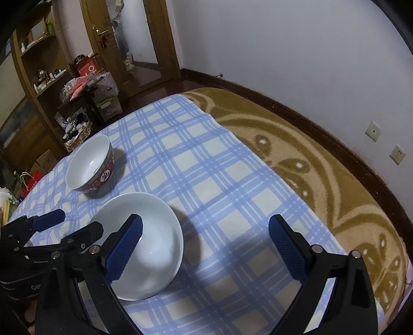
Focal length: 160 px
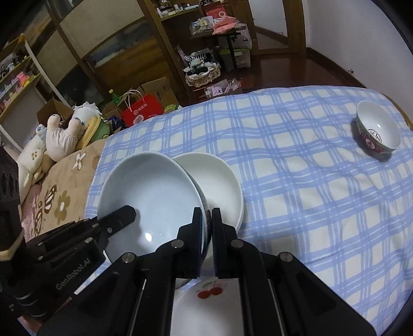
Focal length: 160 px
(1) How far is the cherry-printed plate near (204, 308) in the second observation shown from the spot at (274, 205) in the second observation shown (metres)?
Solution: 0.159
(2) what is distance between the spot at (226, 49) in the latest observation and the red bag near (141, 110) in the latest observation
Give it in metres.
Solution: 0.935
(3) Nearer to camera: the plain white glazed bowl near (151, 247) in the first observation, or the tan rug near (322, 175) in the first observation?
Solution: plain white glazed bowl
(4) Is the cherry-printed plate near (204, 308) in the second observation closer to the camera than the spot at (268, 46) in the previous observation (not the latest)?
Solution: yes
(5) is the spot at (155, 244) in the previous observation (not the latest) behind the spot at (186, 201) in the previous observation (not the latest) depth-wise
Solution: no
